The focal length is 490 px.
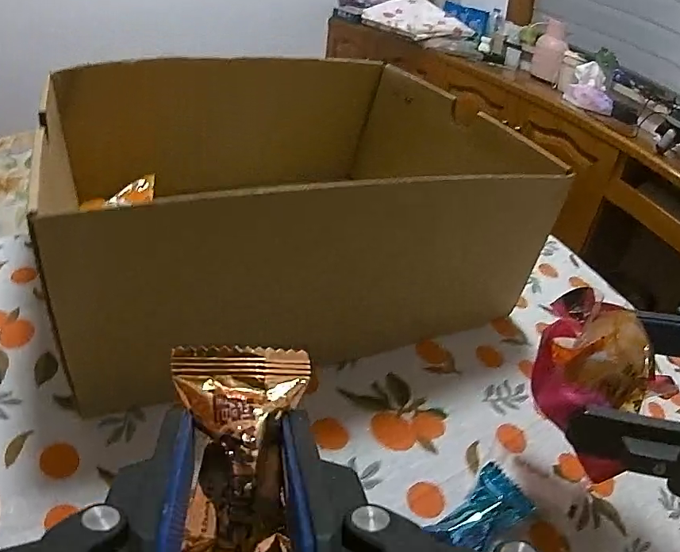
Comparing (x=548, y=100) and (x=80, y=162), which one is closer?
(x=80, y=162)

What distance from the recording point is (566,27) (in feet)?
4.840

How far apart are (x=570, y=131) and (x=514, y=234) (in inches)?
48.89

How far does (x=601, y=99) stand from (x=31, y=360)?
1.616 m

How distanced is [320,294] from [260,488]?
0.436 ft

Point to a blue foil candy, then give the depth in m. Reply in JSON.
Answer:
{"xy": [480, 507], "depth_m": 0.205}

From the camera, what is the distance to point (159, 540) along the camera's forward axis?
0.070 metres

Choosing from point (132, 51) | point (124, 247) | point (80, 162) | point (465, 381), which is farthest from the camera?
point (132, 51)

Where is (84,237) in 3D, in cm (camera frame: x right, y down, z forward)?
(-9.0, -1.5, 15.6)

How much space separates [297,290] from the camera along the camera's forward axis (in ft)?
0.736

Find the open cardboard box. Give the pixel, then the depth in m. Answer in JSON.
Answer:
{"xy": [286, 265], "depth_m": 0.210}

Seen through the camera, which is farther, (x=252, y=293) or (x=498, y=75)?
(x=498, y=75)

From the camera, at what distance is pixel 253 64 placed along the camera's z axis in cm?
37.6

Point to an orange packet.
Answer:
[131,191]

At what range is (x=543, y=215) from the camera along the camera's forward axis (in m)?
0.288

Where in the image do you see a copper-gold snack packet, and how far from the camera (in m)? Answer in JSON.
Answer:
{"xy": [240, 455], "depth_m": 0.111}

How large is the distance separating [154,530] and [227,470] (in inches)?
1.49

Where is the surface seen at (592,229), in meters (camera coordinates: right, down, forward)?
(0.764, -0.142, 1.320)

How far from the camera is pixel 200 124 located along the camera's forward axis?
38.2 centimetres

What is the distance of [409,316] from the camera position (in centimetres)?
28.6

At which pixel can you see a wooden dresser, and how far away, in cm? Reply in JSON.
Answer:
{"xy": [563, 122], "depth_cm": 131.2}

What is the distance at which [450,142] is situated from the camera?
0.375 metres
